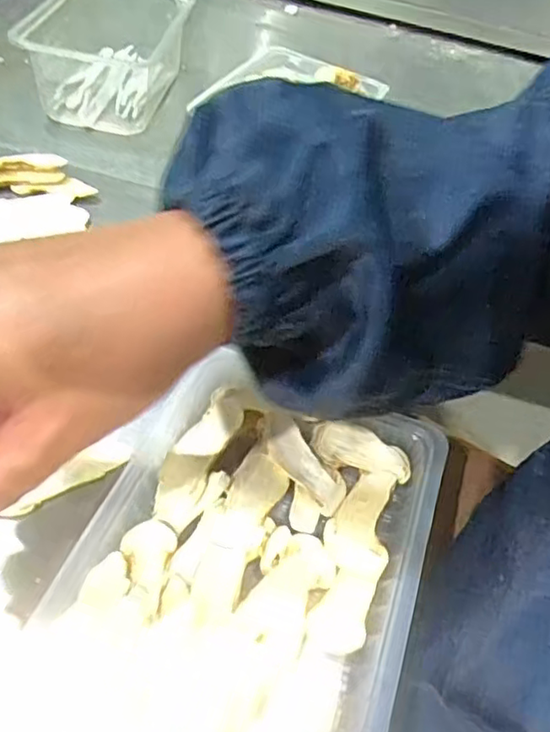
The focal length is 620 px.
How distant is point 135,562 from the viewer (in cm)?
27.9

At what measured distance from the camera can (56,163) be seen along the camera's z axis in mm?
457

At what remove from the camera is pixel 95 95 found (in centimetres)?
54.2

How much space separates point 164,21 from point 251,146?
471mm

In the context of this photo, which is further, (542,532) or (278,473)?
(278,473)

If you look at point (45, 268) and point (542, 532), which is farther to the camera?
point (542, 532)

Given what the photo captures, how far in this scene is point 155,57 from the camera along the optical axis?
0.602 m

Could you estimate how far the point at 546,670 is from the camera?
0.198 m

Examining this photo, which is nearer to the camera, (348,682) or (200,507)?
(348,682)

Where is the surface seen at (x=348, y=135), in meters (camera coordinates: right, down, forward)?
(0.026, -0.082, 0.221)

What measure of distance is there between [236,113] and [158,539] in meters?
0.186

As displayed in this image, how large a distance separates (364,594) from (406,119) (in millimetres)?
206

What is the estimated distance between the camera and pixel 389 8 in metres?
0.744

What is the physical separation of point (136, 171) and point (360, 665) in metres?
0.401

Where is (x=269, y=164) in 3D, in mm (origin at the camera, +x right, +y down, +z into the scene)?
(-2, -65, 200)

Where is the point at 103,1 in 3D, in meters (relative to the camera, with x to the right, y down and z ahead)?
(-0.157, -0.334, 0.570)

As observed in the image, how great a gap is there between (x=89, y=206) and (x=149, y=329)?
303 millimetres

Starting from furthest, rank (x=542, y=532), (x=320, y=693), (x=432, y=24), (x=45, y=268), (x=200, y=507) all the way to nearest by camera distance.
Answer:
1. (x=432, y=24)
2. (x=200, y=507)
3. (x=320, y=693)
4. (x=542, y=532)
5. (x=45, y=268)

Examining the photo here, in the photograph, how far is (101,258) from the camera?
19.8 centimetres

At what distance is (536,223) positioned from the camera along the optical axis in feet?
0.808

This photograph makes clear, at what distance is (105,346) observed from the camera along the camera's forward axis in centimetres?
18.9

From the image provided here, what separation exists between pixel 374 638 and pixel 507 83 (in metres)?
0.682

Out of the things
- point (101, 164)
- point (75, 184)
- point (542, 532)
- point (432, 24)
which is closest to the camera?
point (542, 532)
